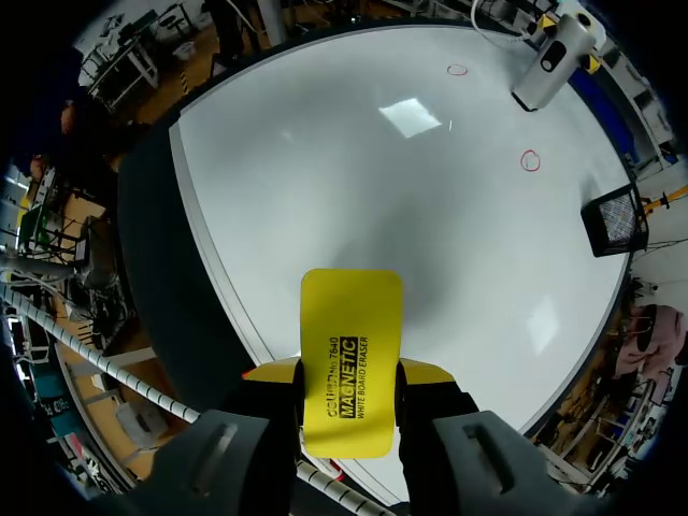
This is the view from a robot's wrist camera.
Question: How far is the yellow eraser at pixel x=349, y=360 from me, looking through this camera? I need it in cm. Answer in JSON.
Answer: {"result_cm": 9}

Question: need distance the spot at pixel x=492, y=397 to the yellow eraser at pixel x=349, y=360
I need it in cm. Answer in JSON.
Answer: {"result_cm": 17}

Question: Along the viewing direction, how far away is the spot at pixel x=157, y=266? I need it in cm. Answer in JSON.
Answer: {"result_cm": 17}

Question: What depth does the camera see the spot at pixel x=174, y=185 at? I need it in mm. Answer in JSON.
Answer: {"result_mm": 183}

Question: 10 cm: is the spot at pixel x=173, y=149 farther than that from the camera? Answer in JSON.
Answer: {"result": true}

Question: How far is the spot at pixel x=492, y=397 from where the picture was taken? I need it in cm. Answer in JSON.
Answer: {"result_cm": 16}

